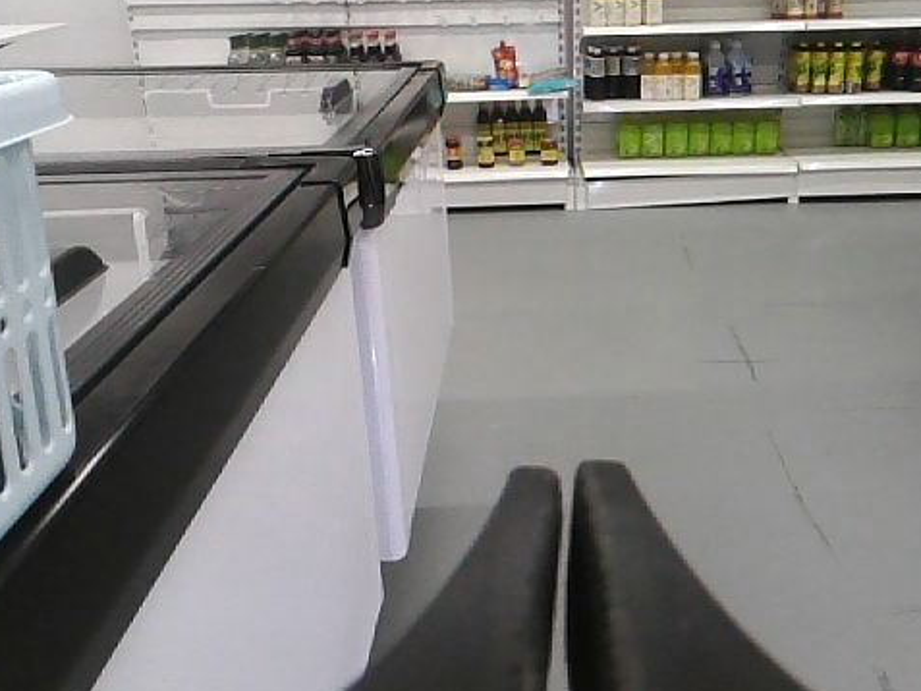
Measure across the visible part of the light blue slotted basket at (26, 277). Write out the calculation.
Real size ≈ 15.7 cm
Edge pixels: (26, 70), (26, 510)
Size in the image = 510 - 70 = 440 px
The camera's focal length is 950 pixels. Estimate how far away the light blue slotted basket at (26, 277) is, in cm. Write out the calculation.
Distance from the camera = focal length · real size / size in the image = 950 · 15.7 / 440 = 33.9 cm
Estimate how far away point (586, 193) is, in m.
4.012
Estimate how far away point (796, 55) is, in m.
4.056
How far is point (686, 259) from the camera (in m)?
3.378
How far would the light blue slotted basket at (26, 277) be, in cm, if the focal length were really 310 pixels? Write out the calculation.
Distance from the camera = focal length · real size / size in the image = 310 · 15.7 / 440 = 11.1 cm
